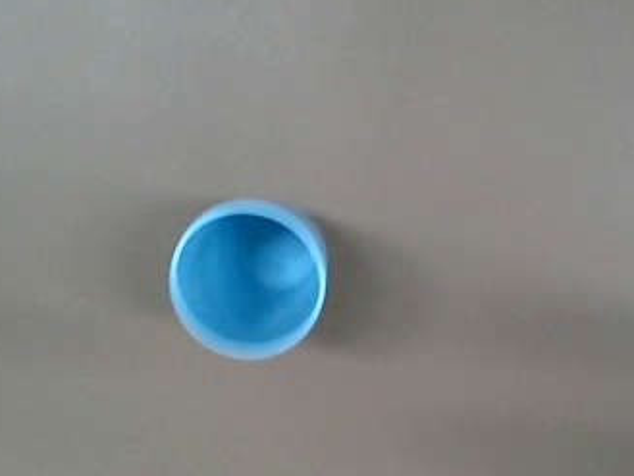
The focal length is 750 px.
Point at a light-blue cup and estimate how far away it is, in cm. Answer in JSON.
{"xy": [247, 272], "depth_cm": 47.9}
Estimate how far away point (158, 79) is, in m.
0.456
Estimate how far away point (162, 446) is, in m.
0.508
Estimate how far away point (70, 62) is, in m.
0.454
